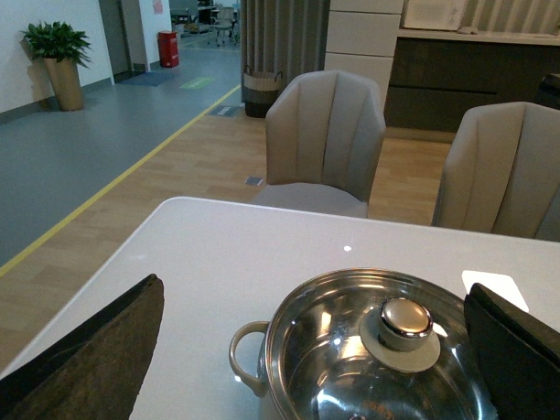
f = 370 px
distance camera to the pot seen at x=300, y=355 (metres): 0.38
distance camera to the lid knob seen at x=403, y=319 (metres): 0.30
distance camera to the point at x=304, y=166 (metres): 1.59
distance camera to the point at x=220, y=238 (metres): 0.74
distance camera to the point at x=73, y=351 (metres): 0.07
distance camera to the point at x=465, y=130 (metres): 1.08
